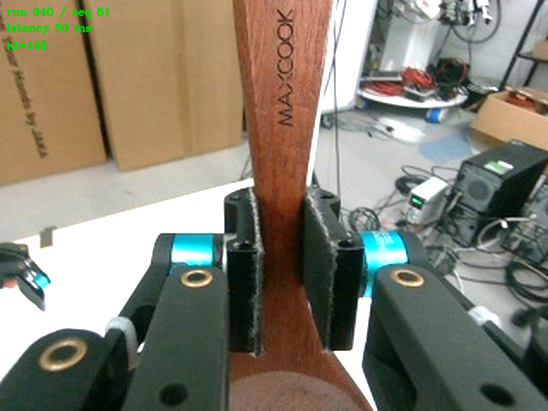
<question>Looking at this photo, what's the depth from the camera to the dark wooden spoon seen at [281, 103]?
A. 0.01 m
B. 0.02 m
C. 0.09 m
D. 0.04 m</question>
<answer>C</answer>
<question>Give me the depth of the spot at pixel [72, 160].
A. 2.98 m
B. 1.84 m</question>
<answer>B</answer>
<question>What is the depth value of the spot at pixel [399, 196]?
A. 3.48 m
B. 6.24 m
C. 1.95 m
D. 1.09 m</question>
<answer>C</answer>
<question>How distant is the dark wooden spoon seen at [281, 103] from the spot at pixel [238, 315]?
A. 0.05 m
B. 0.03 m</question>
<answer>A</answer>
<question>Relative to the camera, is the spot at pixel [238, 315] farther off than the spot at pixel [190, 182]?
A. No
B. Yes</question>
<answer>A</answer>
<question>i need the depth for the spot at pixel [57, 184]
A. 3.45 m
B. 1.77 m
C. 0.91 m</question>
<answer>B</answer>
